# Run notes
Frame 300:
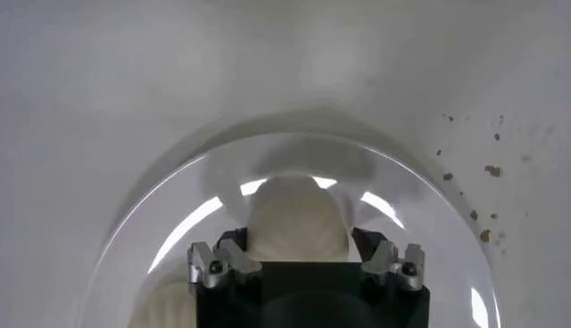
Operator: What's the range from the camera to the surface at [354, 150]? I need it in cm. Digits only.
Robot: 22.9
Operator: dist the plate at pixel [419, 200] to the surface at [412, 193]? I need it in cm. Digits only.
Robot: 0.8
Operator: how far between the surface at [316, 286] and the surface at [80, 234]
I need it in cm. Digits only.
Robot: 20.3
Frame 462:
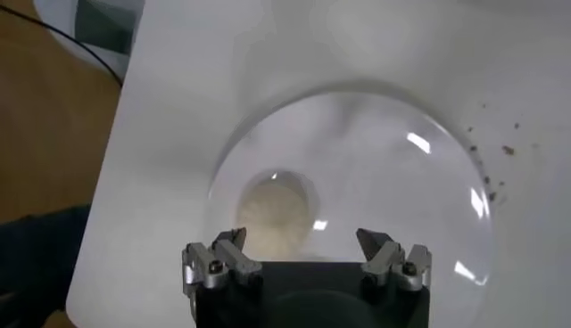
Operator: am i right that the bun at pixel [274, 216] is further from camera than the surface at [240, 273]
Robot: Yes
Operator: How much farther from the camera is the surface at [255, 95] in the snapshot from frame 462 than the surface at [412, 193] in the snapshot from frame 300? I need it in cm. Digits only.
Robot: 10.3
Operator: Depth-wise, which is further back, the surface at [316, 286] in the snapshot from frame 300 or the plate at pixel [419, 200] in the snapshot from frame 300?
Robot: plate at pixel [419, 200] in the snapshot from frame 300
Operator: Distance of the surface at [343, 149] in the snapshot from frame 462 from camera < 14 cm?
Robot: No
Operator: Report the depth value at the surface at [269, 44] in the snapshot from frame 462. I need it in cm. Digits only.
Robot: 33.2
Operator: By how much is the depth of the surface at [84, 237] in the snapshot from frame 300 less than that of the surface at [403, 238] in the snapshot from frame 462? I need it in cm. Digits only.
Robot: 10.2
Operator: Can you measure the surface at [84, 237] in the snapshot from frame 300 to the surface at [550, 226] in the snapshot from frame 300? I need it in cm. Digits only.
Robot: 39.8
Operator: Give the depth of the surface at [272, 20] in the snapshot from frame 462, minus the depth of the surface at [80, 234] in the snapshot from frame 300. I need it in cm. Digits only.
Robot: 9.6
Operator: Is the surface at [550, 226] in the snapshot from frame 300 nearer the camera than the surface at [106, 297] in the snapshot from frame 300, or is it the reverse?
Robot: surface at [106, 297] in the snapshot from frame 300
